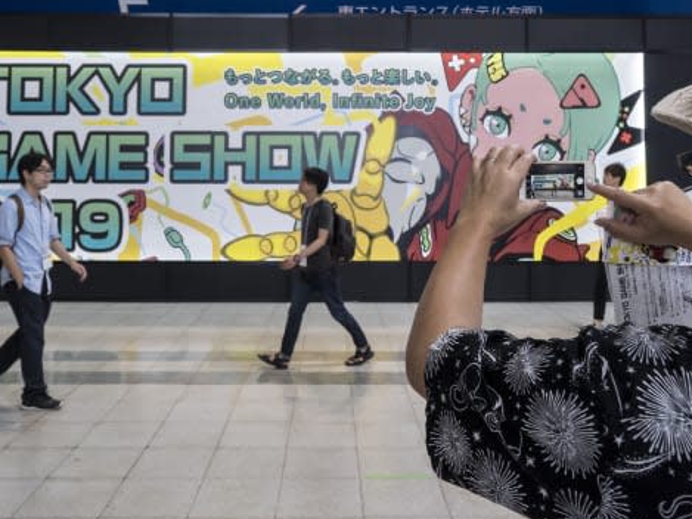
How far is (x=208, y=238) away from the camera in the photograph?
10.2 m

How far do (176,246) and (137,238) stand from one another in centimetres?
58

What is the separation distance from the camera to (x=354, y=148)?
10.1 m

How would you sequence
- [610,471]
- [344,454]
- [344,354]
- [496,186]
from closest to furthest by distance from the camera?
[610,471] → [496,186] → [344,454] → [344,354]

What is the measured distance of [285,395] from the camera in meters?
5.25

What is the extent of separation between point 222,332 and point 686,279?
7.10 metres

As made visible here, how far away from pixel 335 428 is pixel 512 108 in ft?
22.7

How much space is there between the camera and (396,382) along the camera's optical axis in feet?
18.5

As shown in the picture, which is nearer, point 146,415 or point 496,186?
point 496,186

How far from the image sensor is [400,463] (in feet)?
12.7

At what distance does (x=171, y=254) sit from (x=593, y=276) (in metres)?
6.22

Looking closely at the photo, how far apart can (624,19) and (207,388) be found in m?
8.09

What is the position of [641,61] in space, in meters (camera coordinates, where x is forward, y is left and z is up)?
(9.86, -4.32, 2.91)

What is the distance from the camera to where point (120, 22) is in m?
10.1

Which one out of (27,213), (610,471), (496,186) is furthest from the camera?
(27,213)

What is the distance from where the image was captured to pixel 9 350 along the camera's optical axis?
497 centimetres

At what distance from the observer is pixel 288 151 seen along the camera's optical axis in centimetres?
1023

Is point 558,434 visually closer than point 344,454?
Yes

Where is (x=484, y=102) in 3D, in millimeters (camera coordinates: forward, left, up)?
(10007, -2040, 2311)

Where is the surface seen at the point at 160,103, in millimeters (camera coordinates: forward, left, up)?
(10284, 2742, 2303)

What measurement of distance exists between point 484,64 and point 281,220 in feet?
12.4

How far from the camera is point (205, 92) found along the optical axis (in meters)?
10.3

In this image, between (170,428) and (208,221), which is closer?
(170,428)
